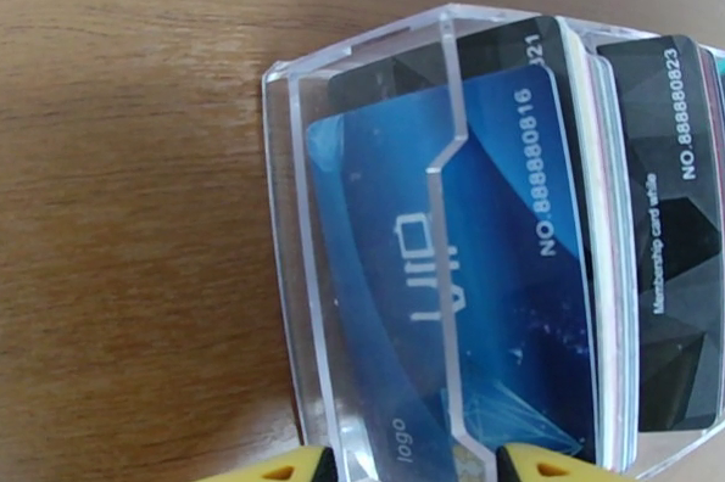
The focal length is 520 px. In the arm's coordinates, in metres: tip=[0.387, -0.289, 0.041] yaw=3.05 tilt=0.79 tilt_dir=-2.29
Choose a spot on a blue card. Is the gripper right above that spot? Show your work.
Blue card: pixel (384, 248)
Where the gripper would land: (434, 457)
Offset right in the picture ≈ -0.011 m
Offset up in the picture ≈ 0.040 m
Picture right, in the arm's axes = (cos(yaw), sin(yaw)) = (cos(3.05), sin(3.05)) = (-0.996, 0.091)
Picture up, in the arm's axes = (-sin(yaw), cos(yaw)) = (-0.091, -0.996)
Move = offset right × picture right + offset up × picture up = -0.011 × (-0.996, 0.091) + 0.040 × (-0.091, -0.996) = (0.007, -0.041) m
New position = tip + move = (0.387, -0.289) + (0.007, -0.041) = (0.394, -0.330) m
Length of the move = √(0.007² + (-0.041)²) = 0.042 m
Lined up (within 0.02 m)? 0.042 ≥ 0.02, so no
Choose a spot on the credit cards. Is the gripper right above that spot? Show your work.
Credit cards: pixel (676, 223)
Where the gripper would land: (434, 457)
Offset right in the picture ≈ 0.030 m
Offset up in the picture ≈ 0.044 m
Picture right, in the arm's axes = (cos(yaw), sin(yaw)) = (cos(3.05), sin(3.05)) = (-0.996, 0.091)
Picture up, in the arm's axes = (-sin(yaw), cos(yaw)) = (-0.091, -0.996)
Move = offset right × picture right + offset up × picture up = 0.030 × (-0.996, 0.091) + 0.044 × (-0.091, -0.996) = (-0.034, -0.041) m
New position = tip + move = (0.387, -0.289) + (-0.034, -0.041) = (0.353, -0.330) m
Length of the move = √((-0.034)² + (-0.041)²) = 0.053 m
Lined up (within 0.02 m)? 0.053 ≥ 0.02, so no
